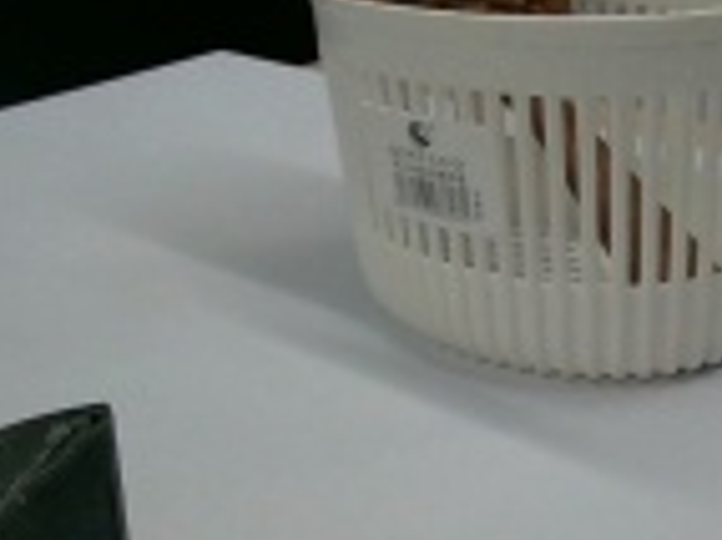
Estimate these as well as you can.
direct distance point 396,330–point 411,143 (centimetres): 7.2
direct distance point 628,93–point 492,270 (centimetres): 6.0
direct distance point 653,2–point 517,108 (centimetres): 10.6
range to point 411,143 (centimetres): 29.6
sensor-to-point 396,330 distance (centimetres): 34.6
